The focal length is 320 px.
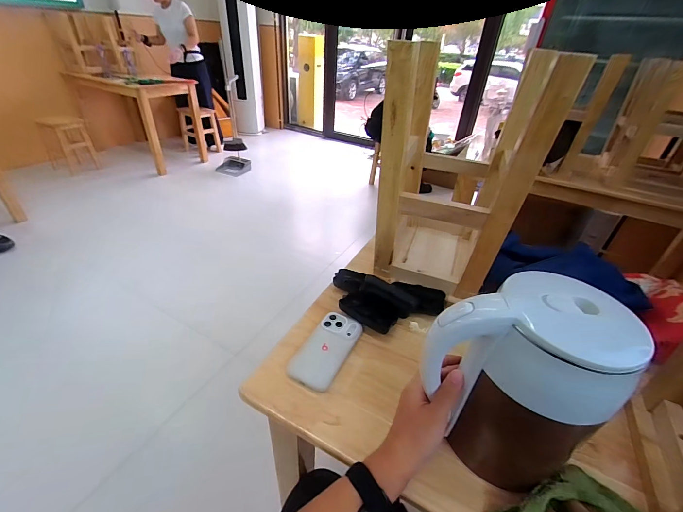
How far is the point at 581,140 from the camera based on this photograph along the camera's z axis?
4.055 feet

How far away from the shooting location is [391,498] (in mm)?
344

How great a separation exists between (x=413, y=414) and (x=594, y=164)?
1752mm

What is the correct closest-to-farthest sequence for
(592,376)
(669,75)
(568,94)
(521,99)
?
(592,376), (568,94), (521,99), (669,75)

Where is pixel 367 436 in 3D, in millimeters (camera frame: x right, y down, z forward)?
(35, 246, 429)

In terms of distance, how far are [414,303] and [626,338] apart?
1.029 ft

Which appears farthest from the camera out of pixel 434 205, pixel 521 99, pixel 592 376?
pixel 521 99

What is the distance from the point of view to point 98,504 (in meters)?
1.06

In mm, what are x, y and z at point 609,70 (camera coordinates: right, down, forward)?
(1002, -693, 1181)

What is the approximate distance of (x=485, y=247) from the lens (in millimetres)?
564

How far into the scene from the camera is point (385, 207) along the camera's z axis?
594mm

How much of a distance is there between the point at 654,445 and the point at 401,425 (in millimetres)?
350

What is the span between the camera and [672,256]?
1.62m

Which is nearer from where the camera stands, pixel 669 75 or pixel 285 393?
pixel 285 393

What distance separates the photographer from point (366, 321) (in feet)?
1.90

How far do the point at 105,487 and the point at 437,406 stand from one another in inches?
51.69

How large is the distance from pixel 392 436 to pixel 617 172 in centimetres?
141.7

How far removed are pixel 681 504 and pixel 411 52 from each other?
0.65 meters

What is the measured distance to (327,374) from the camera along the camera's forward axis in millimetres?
499

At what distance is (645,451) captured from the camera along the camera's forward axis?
42.5cm

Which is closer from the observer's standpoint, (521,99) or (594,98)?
(521,99)

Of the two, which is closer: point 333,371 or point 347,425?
point 347,425

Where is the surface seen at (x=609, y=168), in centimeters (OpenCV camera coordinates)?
(110.6, -36.0, 130.4)
